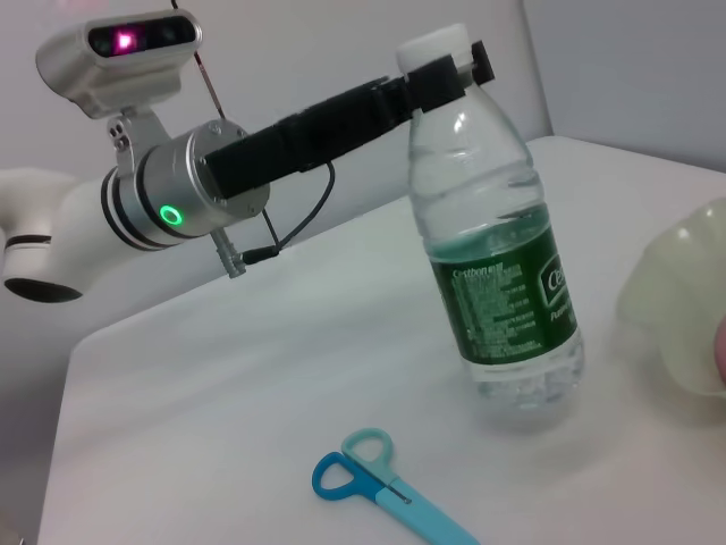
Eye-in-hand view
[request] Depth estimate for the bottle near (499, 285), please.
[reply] 313 mm
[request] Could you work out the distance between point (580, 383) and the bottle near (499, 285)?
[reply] 129 mm
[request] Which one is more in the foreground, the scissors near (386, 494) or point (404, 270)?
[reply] the scissors near (386, 494)
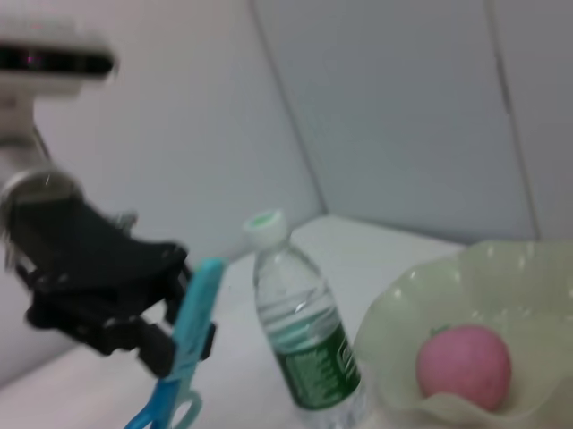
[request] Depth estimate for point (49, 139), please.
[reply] 736 mm
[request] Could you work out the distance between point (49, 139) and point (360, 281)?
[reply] 454 mm
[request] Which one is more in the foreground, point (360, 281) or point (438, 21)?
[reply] point (438, 21)
